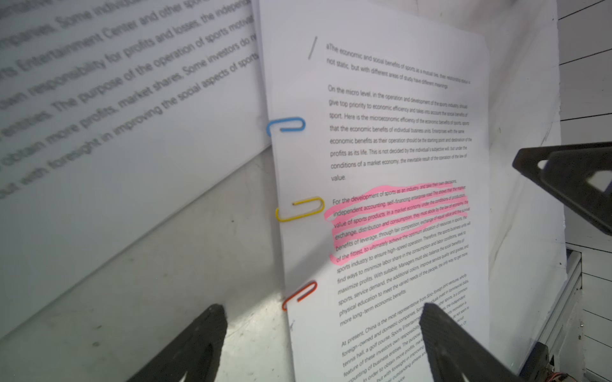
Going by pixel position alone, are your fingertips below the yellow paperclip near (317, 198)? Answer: yes
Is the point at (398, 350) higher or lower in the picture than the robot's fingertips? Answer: lower
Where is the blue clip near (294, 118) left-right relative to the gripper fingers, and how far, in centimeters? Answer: 1.1 cm to the left
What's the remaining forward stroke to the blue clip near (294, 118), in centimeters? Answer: 4.8 cm
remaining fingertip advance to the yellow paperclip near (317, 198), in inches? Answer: 1.6 in
